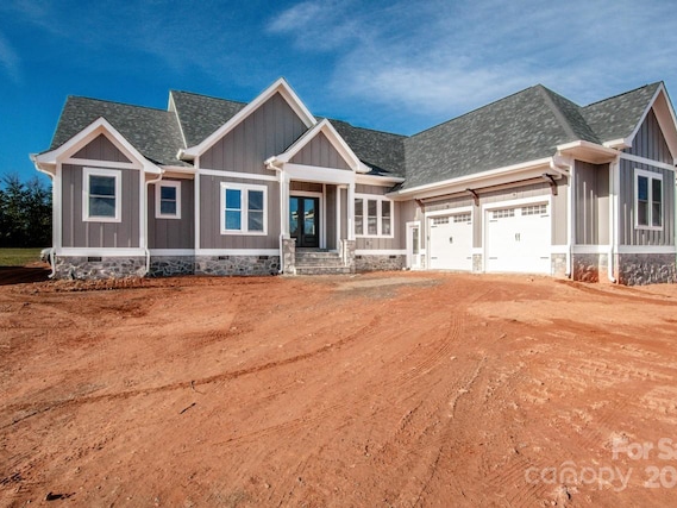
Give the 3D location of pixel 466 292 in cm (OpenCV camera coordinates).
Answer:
(300, 89, 951)

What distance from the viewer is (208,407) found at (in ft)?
12.2

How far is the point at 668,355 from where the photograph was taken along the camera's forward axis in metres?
4.66

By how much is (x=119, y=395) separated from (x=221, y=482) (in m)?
2.01

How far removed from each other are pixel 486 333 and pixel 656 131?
1326 centimetres

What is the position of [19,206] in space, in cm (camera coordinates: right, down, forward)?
(-2361, -353, 3159)

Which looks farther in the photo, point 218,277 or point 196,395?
point 218,277

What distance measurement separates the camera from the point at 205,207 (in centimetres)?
1396

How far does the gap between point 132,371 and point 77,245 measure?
29.3 ft

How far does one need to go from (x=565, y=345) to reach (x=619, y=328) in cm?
165

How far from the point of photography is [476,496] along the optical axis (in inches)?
92.5

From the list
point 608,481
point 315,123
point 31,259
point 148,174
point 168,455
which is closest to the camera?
point 608,481

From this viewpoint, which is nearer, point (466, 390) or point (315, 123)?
point (466, 390)

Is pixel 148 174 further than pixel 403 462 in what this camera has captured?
Yes

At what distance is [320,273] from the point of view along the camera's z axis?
14473 millimetres

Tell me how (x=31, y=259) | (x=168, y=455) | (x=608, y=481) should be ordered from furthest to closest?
(x=31, y=259) → (x=168, y=455) → (x=608, y=481)

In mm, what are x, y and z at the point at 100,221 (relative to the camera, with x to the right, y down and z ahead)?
(-6864, -929, 12220)

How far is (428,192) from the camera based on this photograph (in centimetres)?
1646

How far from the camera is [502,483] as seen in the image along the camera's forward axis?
246 cm

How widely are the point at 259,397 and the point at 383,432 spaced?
1315 mm

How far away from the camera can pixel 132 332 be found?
653 centimetres

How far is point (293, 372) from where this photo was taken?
450cm

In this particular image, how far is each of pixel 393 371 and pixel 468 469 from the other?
1.77m
